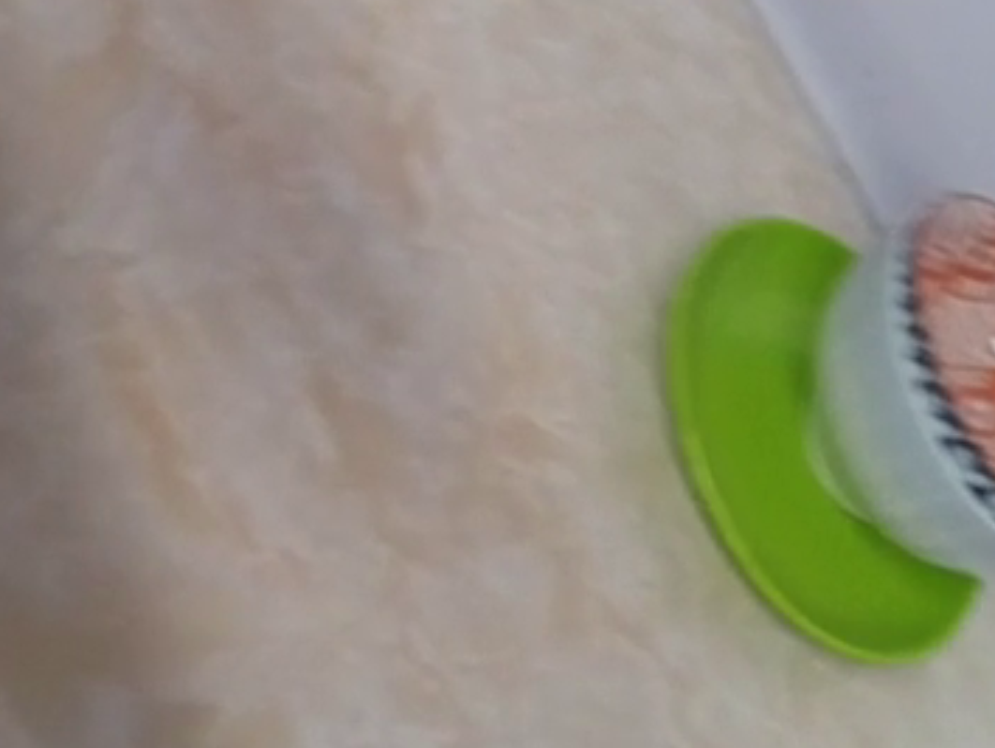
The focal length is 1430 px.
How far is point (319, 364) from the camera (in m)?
0.37
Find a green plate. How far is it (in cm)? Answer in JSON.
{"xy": [841, 580], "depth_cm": 42.4}
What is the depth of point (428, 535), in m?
0.36
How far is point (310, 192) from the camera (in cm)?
39.3
